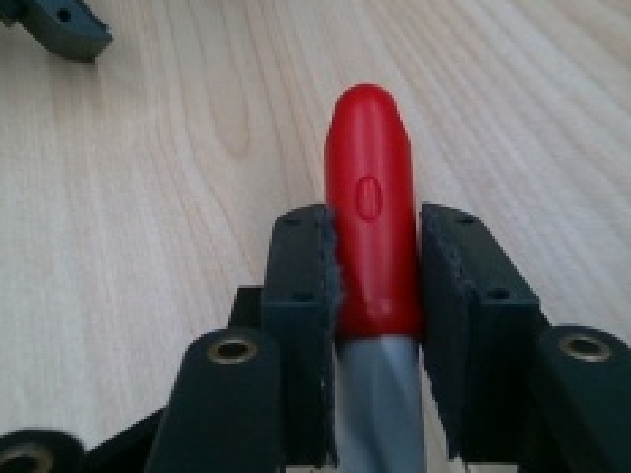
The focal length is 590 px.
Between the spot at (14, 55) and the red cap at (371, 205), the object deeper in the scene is the spot at (14, 55).
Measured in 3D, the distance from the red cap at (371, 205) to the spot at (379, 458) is 4 centimetres.
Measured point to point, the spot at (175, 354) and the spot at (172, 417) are 7 centimetres apart.
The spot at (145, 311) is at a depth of 13 centimetres.
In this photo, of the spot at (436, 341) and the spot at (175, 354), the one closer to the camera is the spot at (436, 341).
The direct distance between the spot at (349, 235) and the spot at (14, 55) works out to 13 centimetres.
